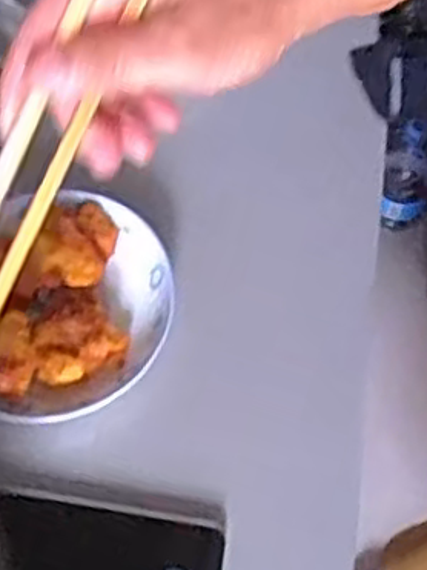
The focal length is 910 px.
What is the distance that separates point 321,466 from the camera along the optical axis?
138.7cm

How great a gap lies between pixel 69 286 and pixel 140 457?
0.71m

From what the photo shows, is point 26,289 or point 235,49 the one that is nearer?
point 235,49

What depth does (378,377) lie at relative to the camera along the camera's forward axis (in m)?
1.40

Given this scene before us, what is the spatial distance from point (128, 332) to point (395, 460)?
825mm

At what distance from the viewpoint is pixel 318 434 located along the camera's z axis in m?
1.40

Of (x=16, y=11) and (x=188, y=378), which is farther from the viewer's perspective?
(x=188, y=378)

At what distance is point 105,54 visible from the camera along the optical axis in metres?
0.35

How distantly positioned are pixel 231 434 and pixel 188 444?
0.221 ft

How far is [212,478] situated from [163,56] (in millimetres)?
1122

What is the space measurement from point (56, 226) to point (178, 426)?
2.312 feet

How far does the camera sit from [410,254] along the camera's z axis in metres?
1.39

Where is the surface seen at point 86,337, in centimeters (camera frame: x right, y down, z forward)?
(-8.9, 3.6, 65.7)

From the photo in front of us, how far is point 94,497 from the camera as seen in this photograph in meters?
0.64

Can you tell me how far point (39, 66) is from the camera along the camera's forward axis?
0.35 meters

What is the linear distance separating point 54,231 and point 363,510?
860 millimetres

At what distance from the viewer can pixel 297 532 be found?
1.37 metres

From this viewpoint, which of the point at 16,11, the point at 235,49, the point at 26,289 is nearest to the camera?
the point at 235,49

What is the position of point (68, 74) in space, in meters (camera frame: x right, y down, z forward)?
(-0.058, -0.083, 0.356)

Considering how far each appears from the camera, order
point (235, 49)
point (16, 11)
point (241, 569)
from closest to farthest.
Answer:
1. point (235, 49)
2. point (16, 11)
3. point (241, 569)

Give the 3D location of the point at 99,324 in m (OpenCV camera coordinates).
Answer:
(-0.082, 0.028, 0.666)

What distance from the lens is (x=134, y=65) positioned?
0.35 m
